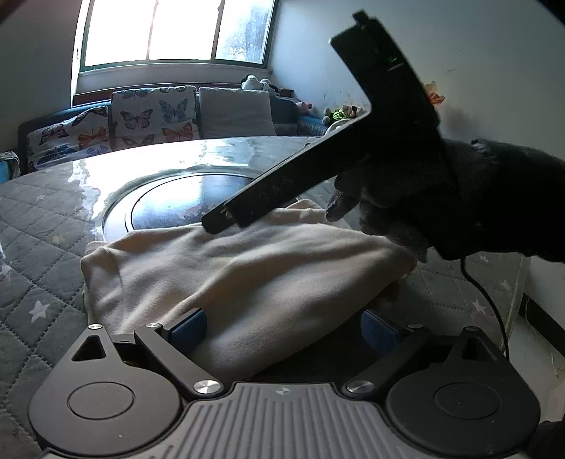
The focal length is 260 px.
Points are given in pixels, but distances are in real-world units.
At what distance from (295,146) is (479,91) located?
4.698 feet

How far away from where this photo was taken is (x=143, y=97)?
1.313m

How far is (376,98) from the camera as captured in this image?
0.383ft

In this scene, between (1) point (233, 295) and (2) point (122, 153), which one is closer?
(1) point (233, 295)

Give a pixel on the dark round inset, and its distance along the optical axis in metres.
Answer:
[169,201], 0.312 metres

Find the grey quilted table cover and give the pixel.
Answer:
(42, 247)

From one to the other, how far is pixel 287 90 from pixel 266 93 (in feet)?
1.986

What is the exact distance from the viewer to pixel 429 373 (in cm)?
6.0

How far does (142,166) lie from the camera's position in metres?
0.405

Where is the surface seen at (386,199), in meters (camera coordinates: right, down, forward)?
(0.063, -0.030, 0.153)

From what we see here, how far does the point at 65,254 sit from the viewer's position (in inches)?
7.72

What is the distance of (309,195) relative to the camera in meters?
0.388

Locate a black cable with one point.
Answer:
(495, 311)

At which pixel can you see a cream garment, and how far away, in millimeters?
(247, 275), 174 millimeters

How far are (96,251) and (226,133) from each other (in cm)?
181.8

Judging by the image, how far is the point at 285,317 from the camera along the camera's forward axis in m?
0.153

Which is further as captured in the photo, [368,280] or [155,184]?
[155,184]

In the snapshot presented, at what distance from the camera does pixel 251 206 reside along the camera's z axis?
0.160m

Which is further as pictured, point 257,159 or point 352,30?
point 257,159

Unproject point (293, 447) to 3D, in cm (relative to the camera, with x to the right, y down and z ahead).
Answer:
(0.2, 3.9, 4.1)

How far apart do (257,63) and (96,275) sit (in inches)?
123.26
